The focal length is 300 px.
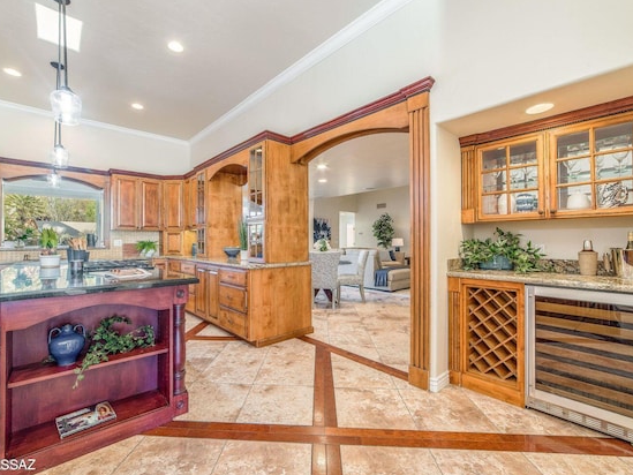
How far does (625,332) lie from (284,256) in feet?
9.46

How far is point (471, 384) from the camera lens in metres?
2.50

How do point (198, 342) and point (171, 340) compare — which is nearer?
point (171, 340)

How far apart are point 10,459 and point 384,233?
34.3 feet

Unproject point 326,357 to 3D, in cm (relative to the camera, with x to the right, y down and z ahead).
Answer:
(10, 127, 312)

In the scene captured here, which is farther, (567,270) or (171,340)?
(567,270)

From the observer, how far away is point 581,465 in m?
1.69

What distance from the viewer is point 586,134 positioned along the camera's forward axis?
2.29m

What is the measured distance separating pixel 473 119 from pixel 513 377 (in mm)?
2020

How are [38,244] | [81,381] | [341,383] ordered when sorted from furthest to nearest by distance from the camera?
1. [38,244]
2. [341,383]
3. [81,381]

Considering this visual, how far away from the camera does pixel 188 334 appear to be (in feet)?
12.4

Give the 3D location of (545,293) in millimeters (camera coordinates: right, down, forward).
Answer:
(1609, 396, 2162)

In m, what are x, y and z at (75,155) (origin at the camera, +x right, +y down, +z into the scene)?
(-4.22, -1.44, 4.99)

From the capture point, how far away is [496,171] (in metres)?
2.69

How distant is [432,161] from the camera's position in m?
2.48

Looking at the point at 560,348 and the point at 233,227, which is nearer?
the point at 560,348

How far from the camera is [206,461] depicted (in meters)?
1.63

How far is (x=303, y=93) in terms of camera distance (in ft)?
12.0

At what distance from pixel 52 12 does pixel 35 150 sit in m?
3.02

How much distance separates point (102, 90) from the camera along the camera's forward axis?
13.3 feet

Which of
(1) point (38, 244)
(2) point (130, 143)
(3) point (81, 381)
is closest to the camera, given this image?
(3) point (81, 381)

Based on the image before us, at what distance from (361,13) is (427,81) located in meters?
1.12

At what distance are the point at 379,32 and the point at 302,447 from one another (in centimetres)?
349
